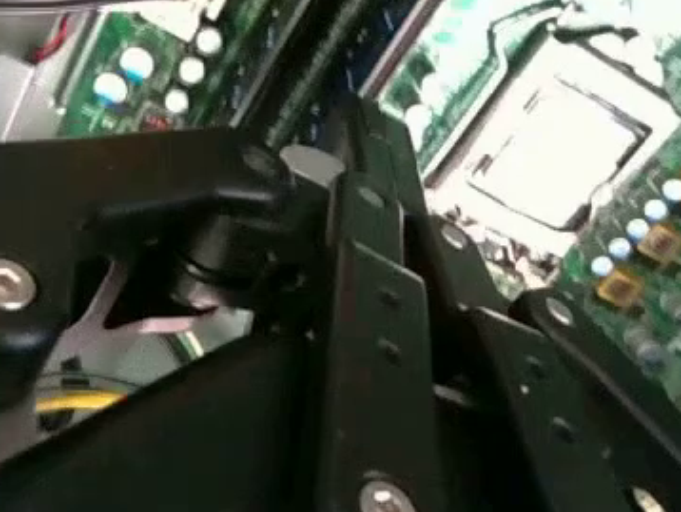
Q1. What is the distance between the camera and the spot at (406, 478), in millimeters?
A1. 71 millimeters

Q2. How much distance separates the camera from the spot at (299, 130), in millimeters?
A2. 190 millimeters

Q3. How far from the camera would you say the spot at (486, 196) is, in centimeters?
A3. 20.7 centimeters

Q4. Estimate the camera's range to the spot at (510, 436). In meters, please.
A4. 0.086 meters

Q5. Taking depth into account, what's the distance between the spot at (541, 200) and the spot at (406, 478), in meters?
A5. 0.149 meters

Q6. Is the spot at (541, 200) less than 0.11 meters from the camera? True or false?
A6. false

